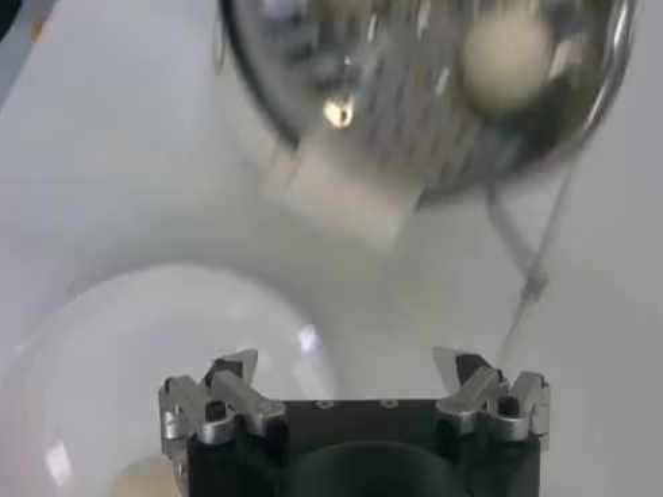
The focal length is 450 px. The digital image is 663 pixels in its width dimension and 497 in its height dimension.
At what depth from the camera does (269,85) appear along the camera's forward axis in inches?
11.96

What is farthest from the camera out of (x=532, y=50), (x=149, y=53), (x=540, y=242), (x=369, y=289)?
(x=540, y=242)

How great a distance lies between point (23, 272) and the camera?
381 millimetres

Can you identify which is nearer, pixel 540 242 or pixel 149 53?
pixel 149 53

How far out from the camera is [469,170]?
37.4 centimetres

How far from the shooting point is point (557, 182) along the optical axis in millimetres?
593

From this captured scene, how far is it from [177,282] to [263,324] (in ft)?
0.306

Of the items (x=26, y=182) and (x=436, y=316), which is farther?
(x=436, y=316)

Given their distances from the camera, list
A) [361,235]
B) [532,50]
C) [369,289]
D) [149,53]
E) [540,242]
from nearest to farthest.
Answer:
[361,235] < [532,50] < [149,53] < [369,289] < [540,242]

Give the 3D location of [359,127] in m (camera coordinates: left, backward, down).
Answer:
(-0.022, -0.348, -0.093)

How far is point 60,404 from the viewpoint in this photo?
15.28 inches

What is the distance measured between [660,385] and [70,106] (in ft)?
2.741

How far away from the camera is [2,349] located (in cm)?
37.5

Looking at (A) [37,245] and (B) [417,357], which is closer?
(A) [37,245]

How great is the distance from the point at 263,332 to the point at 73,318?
171 mm

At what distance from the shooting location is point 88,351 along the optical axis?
395 mm

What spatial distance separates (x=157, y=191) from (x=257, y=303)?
143 mm

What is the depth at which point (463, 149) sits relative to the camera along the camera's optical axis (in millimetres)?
385

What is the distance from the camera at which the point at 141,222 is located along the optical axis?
416 mm

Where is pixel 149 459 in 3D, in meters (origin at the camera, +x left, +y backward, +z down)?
(0.173, -0.417, 0.200)

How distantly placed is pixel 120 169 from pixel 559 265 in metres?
0.539

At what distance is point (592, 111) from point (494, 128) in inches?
3.23

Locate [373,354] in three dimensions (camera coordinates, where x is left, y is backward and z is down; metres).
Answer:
(-0.047, -0.501, 0.119)
